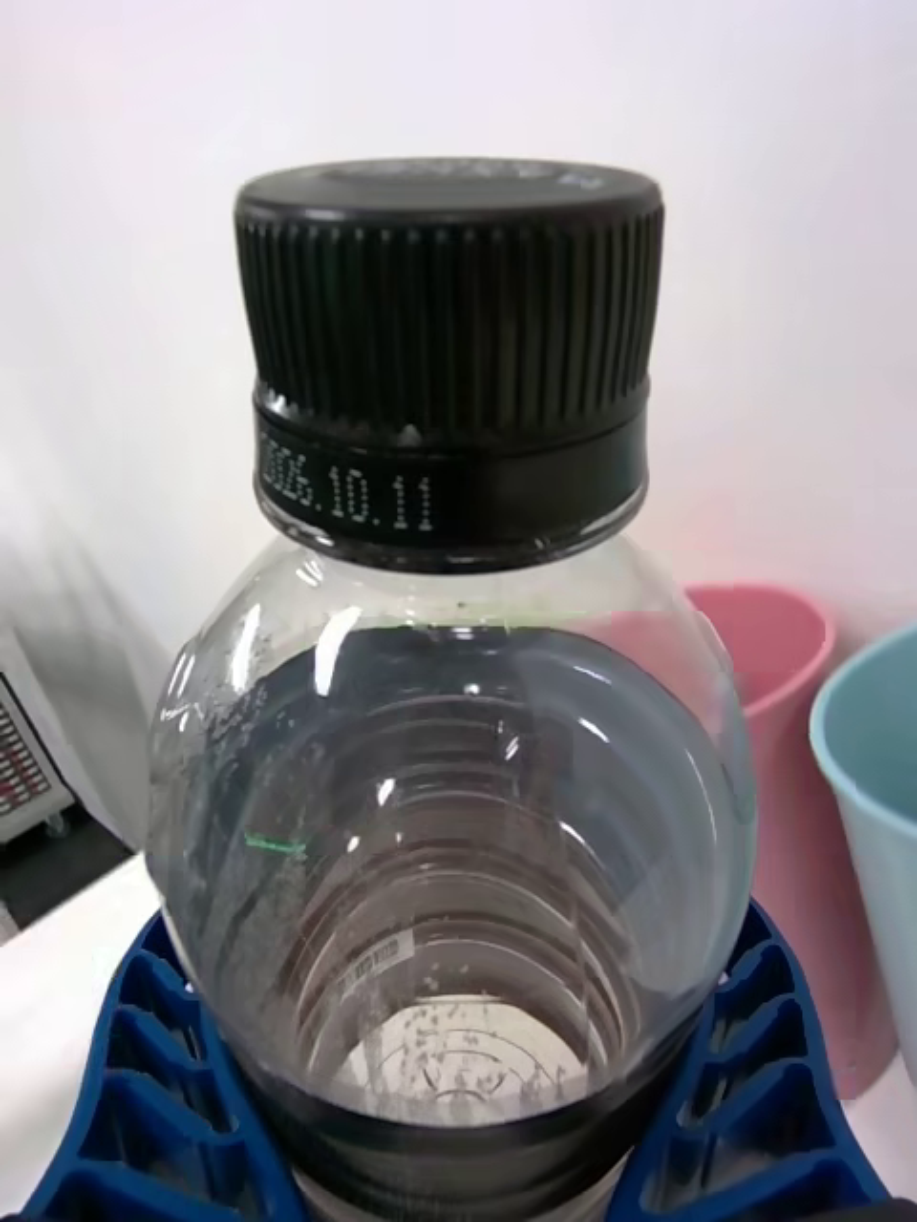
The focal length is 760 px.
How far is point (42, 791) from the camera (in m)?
2.271
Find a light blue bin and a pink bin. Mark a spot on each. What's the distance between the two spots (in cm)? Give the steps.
Light blue bin: at (864, 728), depth ≈ 27.8 cm
Pink bin: at (778, 652), depth ≈ 38.8 cm
Offset in the image plane ≈ 2.8 cm
Depth offset = 38.8 − 27.8 = 11.0 cm
Total distance = √(offset in the image plane² + depth offset²) = √(2.8² + 11.0²) = 11.4 cm
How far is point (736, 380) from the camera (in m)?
0.360
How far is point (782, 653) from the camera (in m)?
0.385
